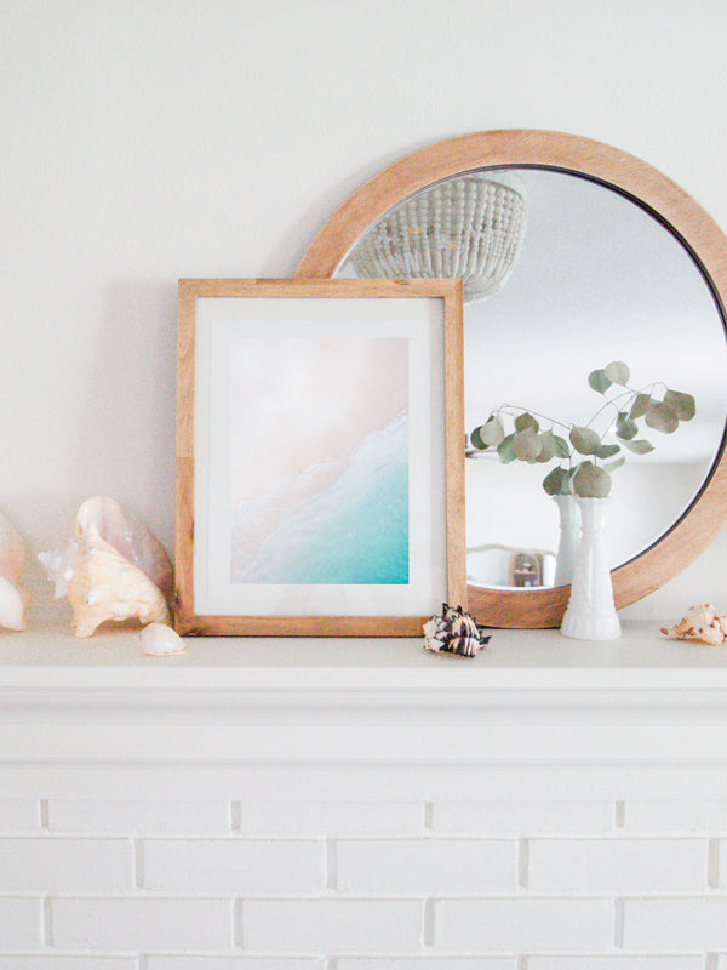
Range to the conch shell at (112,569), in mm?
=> It's roughly 964 mm from the lens.
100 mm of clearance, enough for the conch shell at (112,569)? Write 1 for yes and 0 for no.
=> 0
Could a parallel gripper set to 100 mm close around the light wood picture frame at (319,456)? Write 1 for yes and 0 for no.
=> 0
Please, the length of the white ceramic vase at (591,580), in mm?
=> 151 mm.
